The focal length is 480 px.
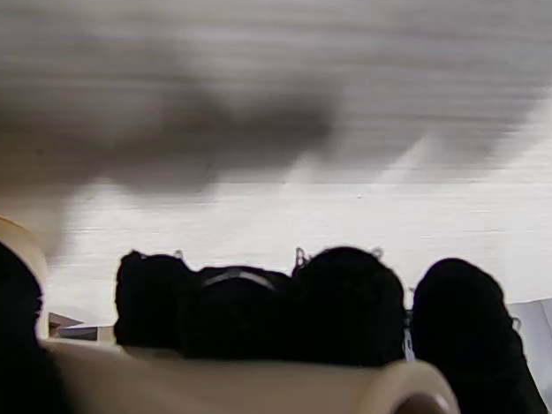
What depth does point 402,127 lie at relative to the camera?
3.89 inches

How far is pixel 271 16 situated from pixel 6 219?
0.368 feet

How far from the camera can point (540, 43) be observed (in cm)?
7.4

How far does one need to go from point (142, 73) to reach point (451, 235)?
0.153 metres

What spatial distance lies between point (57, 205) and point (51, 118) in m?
0.053

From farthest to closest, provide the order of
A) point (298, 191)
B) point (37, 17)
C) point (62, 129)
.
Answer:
point (298, 191)
point (62, 129)
point (37, 17)

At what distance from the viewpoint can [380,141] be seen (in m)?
0.105

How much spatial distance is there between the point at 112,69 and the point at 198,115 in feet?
0.061

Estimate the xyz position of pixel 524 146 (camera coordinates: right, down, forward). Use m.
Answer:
(0.058, -0.014, 0.110)

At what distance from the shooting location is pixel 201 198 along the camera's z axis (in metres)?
0.137

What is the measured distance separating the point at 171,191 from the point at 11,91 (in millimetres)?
54

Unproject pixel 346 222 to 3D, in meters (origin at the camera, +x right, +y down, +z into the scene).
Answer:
(0.025, 0.006, 0.170)

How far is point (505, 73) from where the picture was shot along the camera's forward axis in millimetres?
81

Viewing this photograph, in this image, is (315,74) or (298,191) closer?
(315,74)

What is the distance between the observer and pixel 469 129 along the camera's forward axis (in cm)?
10.1

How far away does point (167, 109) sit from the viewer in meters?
0.088

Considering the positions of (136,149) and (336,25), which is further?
(136,149)

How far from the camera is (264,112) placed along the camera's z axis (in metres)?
0.091

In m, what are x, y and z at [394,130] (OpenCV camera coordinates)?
(0.024, -0.016, 0.100)

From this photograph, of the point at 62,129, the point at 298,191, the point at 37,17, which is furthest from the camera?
the point at 298,191

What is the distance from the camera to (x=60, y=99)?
84mm
